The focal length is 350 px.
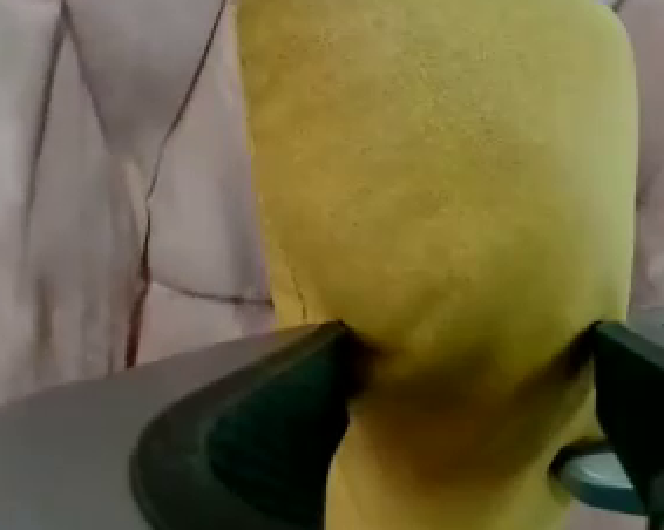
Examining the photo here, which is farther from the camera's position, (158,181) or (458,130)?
(158,181)

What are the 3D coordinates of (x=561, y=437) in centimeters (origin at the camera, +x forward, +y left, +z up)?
(10.0, -6.7, -6.0)

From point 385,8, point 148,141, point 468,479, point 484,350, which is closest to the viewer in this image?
point 385,8

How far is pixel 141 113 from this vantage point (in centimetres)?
21.6

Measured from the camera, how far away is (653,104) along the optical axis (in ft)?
0.754

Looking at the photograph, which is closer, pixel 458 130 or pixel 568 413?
pixel 458 130

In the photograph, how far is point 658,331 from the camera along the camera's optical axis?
0.059m

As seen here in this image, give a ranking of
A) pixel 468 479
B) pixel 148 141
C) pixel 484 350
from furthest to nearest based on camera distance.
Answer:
1. pixel 148 141
2. pixel 468 479
3. pixel 484 350

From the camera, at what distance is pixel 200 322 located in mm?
300

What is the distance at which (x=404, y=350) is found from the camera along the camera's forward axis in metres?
0.086

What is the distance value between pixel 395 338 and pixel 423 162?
0.135 ft

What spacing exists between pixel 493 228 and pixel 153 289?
11.36 inches

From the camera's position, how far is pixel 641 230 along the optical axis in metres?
0.270

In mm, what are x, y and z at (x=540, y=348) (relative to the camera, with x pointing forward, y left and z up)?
(80, -48, -23)

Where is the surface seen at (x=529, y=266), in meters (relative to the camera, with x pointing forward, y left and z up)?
(0.072, -0.042, -0.002)

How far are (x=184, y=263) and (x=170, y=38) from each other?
0.157 metres

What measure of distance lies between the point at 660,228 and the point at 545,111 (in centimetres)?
33.7

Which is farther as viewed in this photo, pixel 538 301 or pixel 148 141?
pixel 148 141

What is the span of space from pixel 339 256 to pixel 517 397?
5.8 cm

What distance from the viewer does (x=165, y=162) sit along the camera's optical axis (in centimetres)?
26.4

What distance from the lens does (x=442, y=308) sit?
0.255 feet

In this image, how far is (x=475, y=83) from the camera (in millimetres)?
61

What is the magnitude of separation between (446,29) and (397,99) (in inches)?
0.71
